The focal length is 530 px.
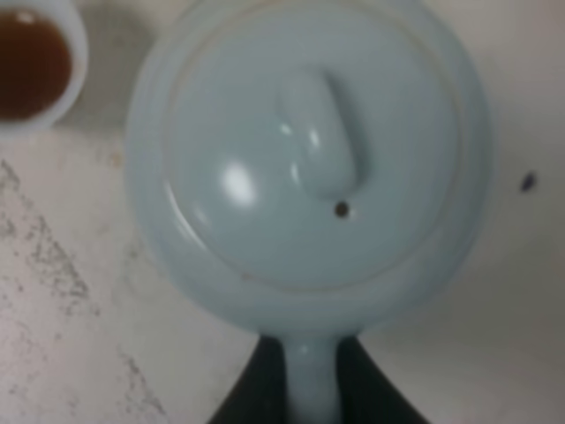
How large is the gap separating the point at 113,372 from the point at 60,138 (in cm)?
9.5

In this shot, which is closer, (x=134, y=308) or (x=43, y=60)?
(x=43, y=60)

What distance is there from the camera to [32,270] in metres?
0.211

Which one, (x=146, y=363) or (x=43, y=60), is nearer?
(x=43, y=60)

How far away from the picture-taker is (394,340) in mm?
227

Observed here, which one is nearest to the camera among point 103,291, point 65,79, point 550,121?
point 65,79

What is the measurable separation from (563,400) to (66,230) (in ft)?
0.729

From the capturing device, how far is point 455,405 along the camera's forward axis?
0.228 metres

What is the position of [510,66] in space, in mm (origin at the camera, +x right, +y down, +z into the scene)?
(102, -66, 237)

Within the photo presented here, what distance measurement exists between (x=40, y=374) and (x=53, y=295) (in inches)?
1.20

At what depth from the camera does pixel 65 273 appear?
0.697 ft

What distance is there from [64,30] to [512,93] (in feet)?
0.605

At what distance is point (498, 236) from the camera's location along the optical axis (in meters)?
0.235

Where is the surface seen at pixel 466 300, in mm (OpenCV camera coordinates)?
(80, 37, 232)

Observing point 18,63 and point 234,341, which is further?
point 234,341

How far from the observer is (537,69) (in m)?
0.239

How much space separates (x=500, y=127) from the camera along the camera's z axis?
0.773ft

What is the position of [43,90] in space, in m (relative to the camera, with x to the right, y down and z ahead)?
(-0.082, -0.043, 0.187)

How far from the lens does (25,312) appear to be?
8.27 inches

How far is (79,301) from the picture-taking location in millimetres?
212

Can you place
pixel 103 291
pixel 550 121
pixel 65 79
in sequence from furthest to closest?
pixel 550 121
pixel 103 291
pixel 65 79
